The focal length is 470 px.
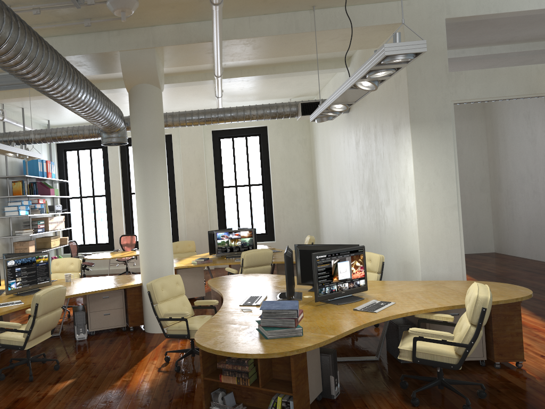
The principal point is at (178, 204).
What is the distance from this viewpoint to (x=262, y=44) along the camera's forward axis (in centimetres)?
690

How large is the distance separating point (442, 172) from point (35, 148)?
397 inches

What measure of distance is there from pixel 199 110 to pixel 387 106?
364cm

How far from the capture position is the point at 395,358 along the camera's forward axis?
17.4 ft

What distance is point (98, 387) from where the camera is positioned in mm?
5021

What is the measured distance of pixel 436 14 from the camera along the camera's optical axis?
6.36 metres

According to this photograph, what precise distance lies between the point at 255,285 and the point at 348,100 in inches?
104

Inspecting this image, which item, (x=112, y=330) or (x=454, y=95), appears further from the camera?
(x=112, y=330)

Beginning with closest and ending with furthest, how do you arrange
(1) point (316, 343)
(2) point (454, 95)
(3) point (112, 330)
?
(1) point (316, 343), (2) point (454, 95), (3) point (112, 330)

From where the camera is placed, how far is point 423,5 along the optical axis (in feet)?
20.9

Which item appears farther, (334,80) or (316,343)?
(334,80)

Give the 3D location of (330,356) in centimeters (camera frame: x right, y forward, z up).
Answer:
(140, 435, -140)

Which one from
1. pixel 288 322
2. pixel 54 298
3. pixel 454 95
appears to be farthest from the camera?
pixel 454 95

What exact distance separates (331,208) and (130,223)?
226 inches

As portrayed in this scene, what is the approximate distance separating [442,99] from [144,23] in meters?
4.19

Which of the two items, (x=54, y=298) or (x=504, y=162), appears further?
(x=504, y=162)

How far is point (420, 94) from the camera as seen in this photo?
20.9ft

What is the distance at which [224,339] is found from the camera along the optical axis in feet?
12.9

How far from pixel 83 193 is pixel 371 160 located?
13617 millimetres

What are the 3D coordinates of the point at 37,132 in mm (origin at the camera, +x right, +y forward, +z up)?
(-3112, 10440, 1583)

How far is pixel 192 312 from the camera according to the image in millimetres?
5872

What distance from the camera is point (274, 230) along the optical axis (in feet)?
44.3

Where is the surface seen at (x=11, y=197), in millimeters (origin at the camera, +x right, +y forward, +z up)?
(-3817, 10838, 153)
